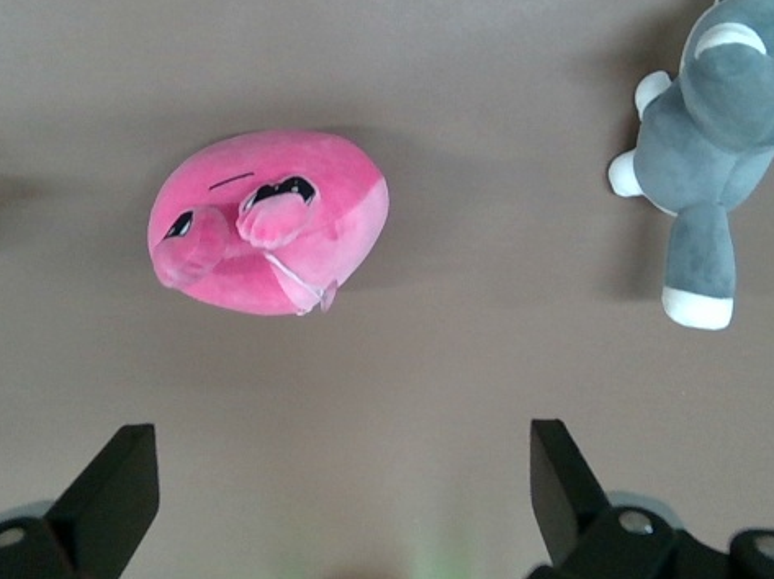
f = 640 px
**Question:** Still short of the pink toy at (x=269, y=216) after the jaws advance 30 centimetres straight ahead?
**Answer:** no

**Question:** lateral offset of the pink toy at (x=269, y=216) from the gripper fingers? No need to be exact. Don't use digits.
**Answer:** six centimetres to the left

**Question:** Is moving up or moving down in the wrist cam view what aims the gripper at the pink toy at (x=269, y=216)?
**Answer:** up

